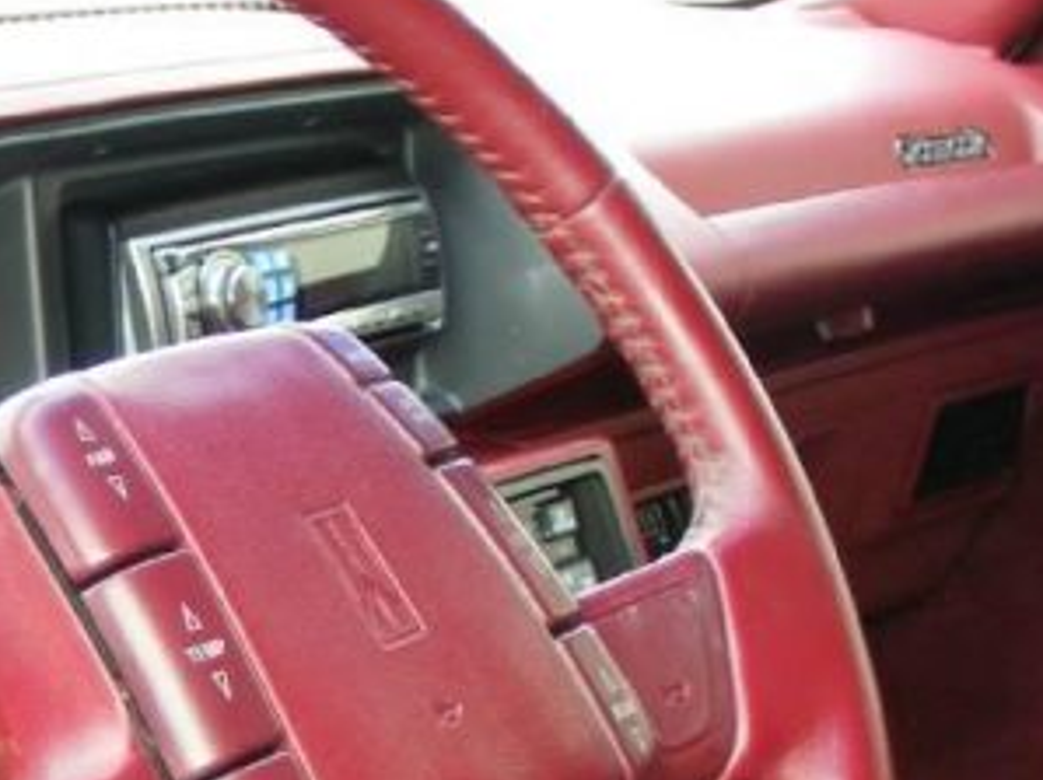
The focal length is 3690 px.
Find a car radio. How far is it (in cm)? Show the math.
Pixel: (288, 271)
Edges: (120, 285), (439, 257)
Span in the image = √((439 − 120)² + (285 − 257)²) = 320 px
Physical span ≈ 15.0 cm
Depth = focal length × physical span ÷ span in the image = 3690 × 15.0 ÷ 320 = 173.0 cm
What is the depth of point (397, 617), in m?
1.266
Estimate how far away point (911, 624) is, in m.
2.312
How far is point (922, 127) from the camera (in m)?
2.122
